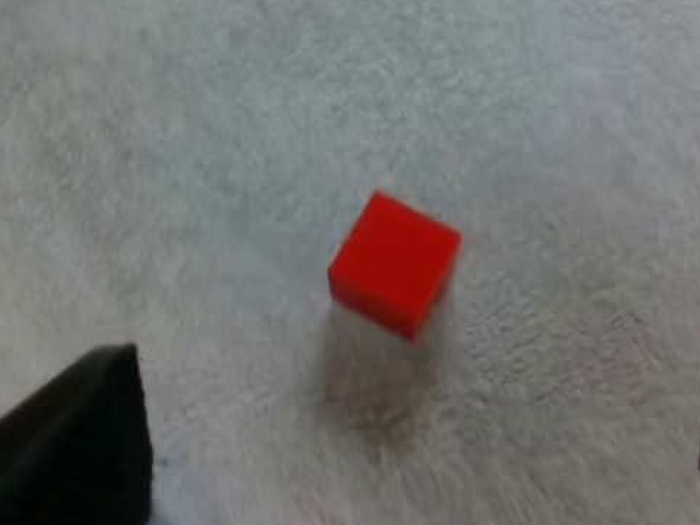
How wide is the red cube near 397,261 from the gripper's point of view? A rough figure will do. Approx. 4 cm.
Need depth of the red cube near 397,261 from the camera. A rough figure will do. Approx. 32 cm.
